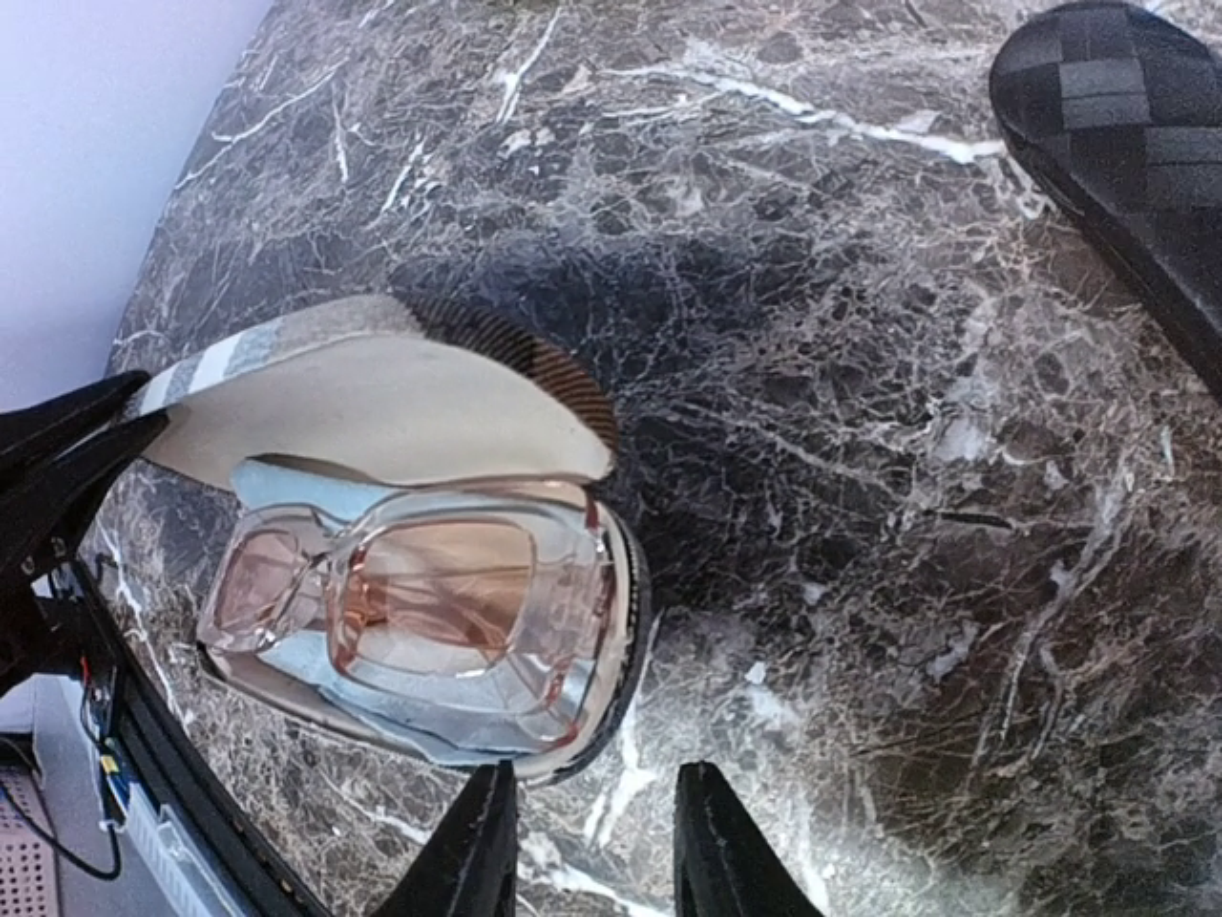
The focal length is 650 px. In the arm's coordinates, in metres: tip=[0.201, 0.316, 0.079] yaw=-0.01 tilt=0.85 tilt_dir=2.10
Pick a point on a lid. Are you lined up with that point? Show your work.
Lid: at (388, 390)
Going straight down, the gripper lands at: (740, 728)
Offset right in the image ≈ -0.031 m
Offset up in the image ≈ 0.066 m
Image right, in the arm's axes = (cos(yaw), sin(yaw)) = (cos(-0.01), sin(-0.01)) = (1.000, -0.010)
Image up, in the arm's axes = (-sin(yaw), cos(yaw)) = (0.010, 1.000)
Move = offset right * image right + offset up * image up = -0.031 * (1.000, -0.010) + 0.066 * (0.010, 1.000) = (-0.030, 0.066) m
Goal = tip + move = (0.201, 0.316) + (-0.030, 0.066) = (0.171, 0.382) m
Length of the move = sqrt((-0.030)^2 + 0.066^2) = 0.072 m
Lined up (within 0.02 m)? 0.072 >= 0.02, so no
